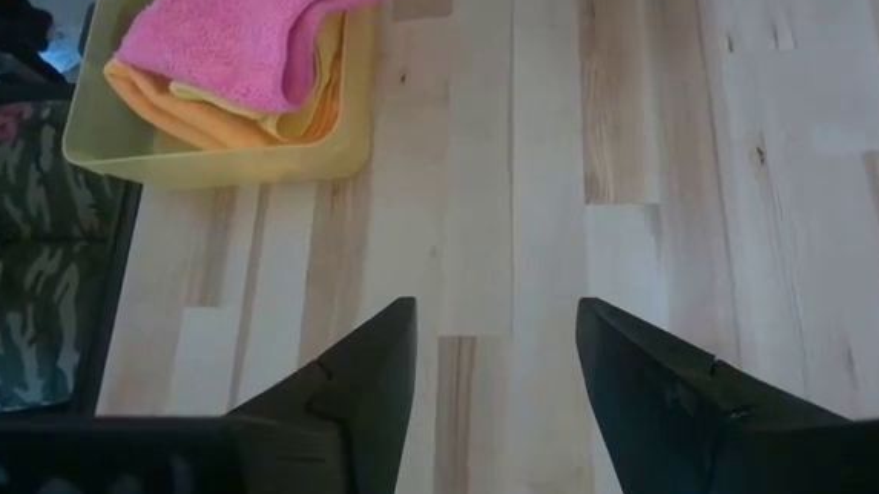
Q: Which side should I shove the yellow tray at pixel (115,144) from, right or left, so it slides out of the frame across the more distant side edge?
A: Left
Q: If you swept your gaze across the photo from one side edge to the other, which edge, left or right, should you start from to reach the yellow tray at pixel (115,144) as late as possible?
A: Right
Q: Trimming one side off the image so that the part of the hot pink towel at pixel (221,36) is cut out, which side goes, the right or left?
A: Left
